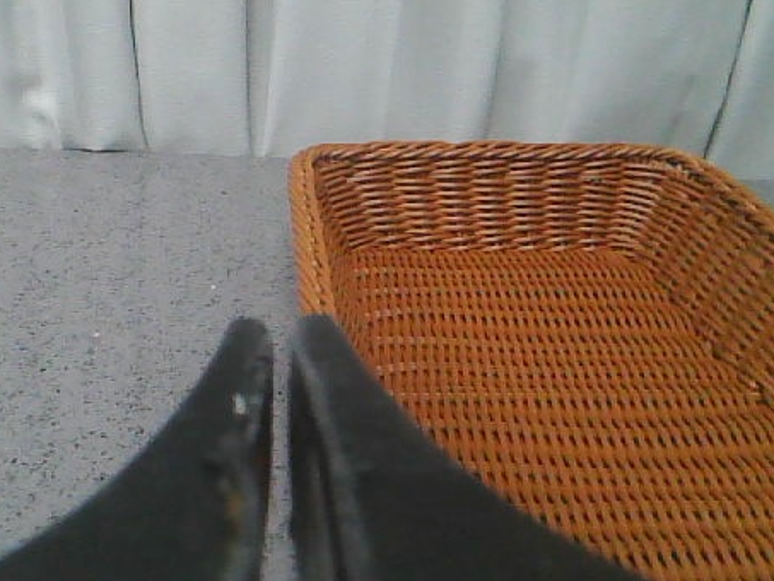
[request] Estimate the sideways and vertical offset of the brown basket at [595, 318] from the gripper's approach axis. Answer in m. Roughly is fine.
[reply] 0.16 right, 0.14 down
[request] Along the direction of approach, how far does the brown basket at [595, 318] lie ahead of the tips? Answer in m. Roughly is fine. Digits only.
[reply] 0.28
